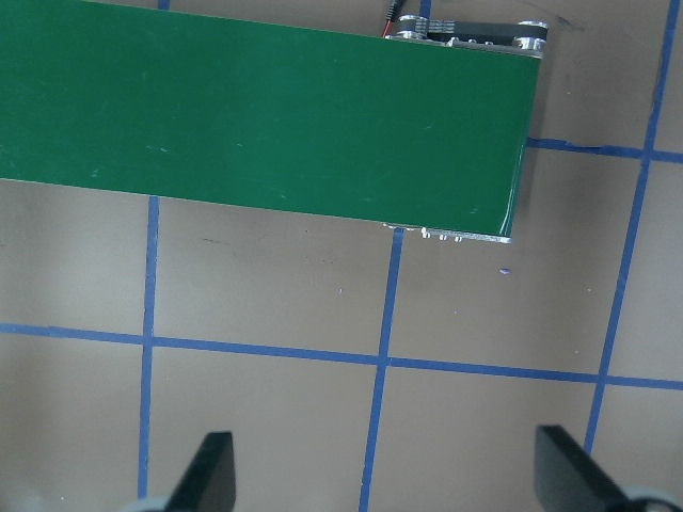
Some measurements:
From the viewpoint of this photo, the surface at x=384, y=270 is 50.6 cm away.
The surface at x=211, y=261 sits 50.0 cm from the camera.
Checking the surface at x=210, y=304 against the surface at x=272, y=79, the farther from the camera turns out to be the surface at x=210, y=304.
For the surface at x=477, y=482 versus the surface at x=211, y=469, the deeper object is the surface at x=477, y=482.
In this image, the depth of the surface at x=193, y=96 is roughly 40.6 cm.
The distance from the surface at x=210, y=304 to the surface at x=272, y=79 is 23.4 cm.
